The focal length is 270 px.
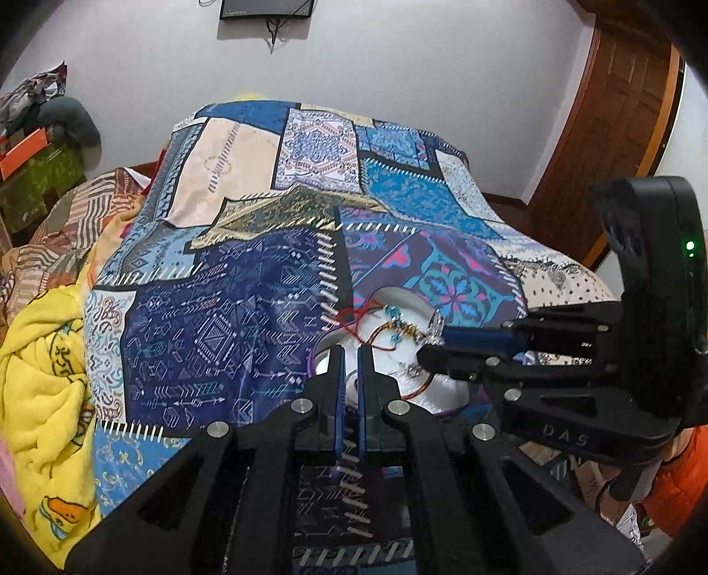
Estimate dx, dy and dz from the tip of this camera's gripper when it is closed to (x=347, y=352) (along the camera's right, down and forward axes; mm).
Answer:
(-4, 7, 34)

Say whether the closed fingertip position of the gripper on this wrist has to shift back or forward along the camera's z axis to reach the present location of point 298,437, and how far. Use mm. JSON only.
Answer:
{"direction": "back", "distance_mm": 63}

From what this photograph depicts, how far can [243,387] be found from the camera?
15.1 cm

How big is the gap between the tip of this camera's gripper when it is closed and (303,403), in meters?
0.055

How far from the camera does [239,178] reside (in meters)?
0.412

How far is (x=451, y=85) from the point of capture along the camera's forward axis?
114.3 centimetres

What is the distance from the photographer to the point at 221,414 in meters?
0.147

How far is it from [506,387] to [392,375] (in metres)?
0.076

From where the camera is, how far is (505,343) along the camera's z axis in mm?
137

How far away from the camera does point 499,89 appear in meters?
1.172

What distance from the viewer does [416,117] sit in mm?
1278

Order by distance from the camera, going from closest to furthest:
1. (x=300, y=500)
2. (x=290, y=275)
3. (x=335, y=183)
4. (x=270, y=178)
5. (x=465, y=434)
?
(x=465, y=434)
(x=300, y=500)
(x=290, y=275)
(x=270, y=178)
(x=335, y=183)

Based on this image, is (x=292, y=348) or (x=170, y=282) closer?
(x=292, y=348)

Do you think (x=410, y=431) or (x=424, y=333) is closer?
(x=410, y=431)

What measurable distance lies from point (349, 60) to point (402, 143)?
31.29 inches

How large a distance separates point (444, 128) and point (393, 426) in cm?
169.8

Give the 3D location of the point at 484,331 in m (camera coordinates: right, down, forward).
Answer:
(0.077, 0.027, 0.146)

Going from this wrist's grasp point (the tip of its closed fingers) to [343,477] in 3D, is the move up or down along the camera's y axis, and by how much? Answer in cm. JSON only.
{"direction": "down", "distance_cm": 7.5}

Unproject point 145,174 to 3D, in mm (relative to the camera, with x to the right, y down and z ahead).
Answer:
(-622, -328, 579)

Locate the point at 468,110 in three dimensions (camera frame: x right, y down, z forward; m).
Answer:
(0.677, -1.045, 1.278)

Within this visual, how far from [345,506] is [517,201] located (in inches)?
95.71

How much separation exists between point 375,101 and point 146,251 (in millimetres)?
1348

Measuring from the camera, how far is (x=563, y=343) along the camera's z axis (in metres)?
0.120

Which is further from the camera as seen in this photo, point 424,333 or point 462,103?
point 462,103

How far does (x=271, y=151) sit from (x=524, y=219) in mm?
2100

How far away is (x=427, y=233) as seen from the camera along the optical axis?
292 mm

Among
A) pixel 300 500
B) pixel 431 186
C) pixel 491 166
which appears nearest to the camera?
pixel 300 500
